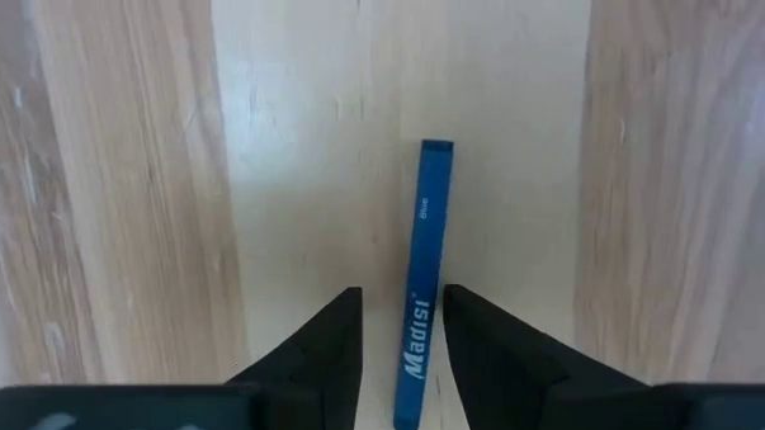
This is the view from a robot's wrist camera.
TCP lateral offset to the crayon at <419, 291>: Right: 0.004 m
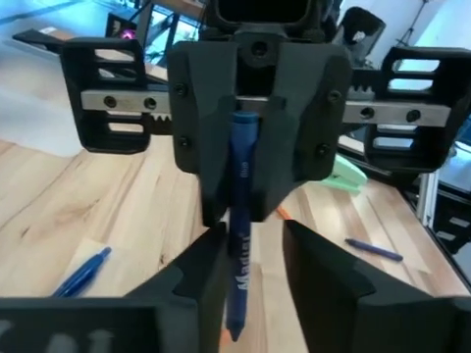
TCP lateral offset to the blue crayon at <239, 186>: Left: 0.006 m
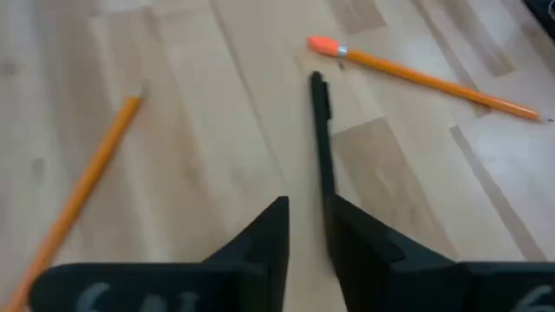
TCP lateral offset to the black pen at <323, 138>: Right: 0.018 m
